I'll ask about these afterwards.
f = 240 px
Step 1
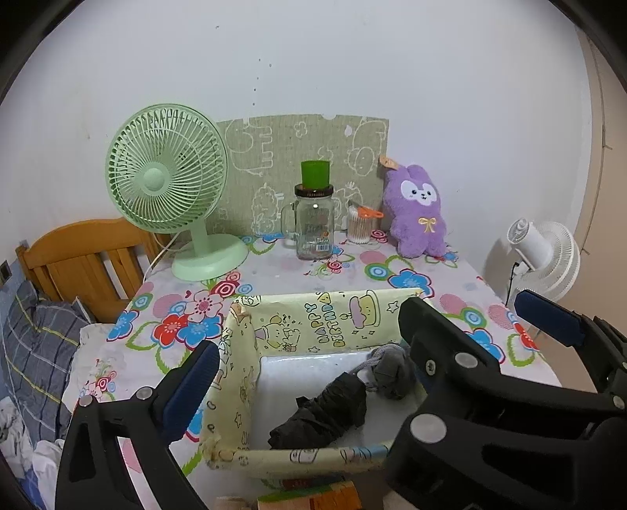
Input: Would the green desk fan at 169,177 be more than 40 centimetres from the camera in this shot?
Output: No.
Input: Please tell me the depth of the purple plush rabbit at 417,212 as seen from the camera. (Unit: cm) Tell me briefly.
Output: Its depth is about 45.3 centimetres.
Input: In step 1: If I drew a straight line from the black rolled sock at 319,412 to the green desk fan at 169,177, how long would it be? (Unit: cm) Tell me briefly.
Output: Straight line: 33.9 centimetres.
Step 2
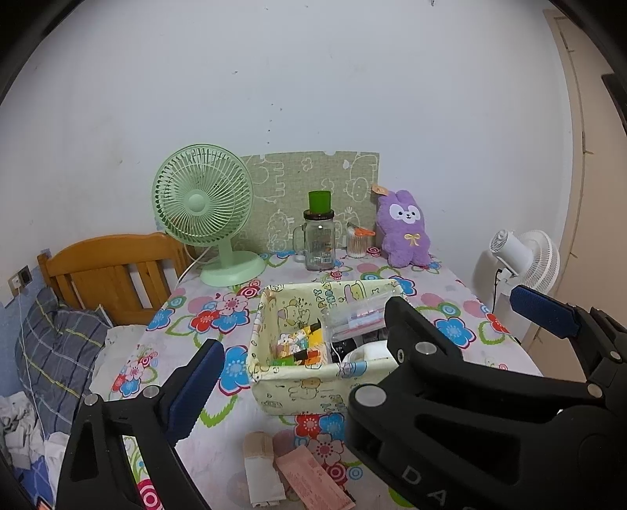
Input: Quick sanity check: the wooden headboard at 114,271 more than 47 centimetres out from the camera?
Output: Yes.
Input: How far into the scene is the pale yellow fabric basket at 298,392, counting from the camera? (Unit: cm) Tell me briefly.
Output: Looks like 22.1 centimetres.
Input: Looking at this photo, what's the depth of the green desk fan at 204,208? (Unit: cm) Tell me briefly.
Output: Maybe 40.4 centimetres.
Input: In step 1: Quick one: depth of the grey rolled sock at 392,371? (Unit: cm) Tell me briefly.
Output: Somewhere near 20.2 centimetres.
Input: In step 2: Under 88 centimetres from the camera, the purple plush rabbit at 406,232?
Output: Yes.
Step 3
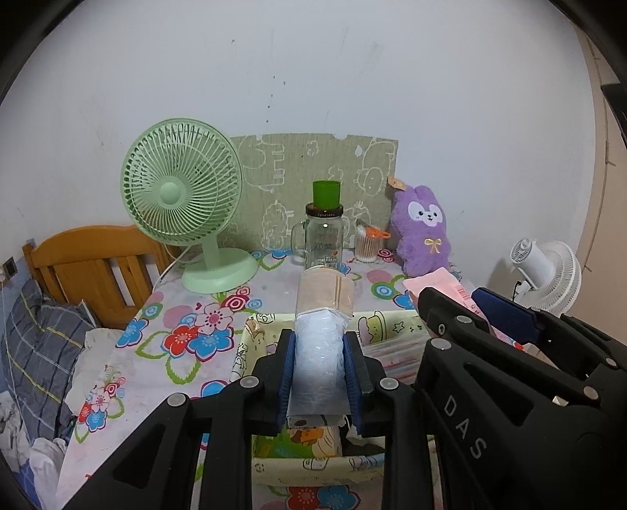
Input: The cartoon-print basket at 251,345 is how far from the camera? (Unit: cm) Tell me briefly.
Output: It's roughly 21.7 centimetres from the lens.
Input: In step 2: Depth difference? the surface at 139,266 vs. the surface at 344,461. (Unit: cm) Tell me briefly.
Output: Roughly 44.5 centimetres farther from the camera.
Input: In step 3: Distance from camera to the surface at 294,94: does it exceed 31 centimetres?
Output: Yes.
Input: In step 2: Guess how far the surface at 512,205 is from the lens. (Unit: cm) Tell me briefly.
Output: 67.9 centimetres or so.
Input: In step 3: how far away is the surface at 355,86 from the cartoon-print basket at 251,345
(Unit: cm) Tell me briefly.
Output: approx 53.8 centimetres
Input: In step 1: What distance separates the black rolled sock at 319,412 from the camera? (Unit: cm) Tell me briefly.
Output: Depth: 18.4 centimetres.
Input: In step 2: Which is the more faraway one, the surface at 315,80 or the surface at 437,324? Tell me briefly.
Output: The more distant is the surface at 315,80.
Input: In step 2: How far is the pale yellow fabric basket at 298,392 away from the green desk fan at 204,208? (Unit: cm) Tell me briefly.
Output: Straight line: 35.7 centimetres.
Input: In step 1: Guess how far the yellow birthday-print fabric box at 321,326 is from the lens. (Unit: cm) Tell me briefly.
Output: I'd estimate 24.2 centimetres.
